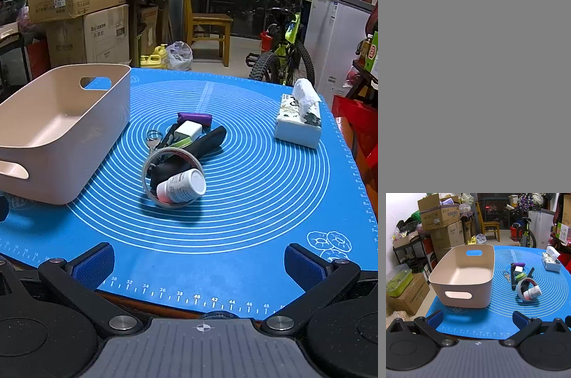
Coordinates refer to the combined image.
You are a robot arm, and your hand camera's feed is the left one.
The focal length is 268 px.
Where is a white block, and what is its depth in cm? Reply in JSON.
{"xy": [189, 131], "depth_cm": 48.8}
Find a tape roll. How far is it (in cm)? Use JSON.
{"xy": [147, 180], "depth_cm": 38.2}
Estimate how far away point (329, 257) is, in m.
0.325
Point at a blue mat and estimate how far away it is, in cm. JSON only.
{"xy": [258, 219], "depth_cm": 37.1}
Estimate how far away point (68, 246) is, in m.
0.314
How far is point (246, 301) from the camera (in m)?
0.280
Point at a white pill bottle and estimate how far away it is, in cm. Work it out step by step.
Position in the image: (182, 188)
Endpoints: (158, 199), (204, 178)
Apparent size = sqrt((204 - 158)^2 + (199 - 178)^2) = 51 px
True size: about 6.9 cm
Distance from the camera = focal length * true size / apparent size = 268 * 6.9 / 51 = 36.3 cm
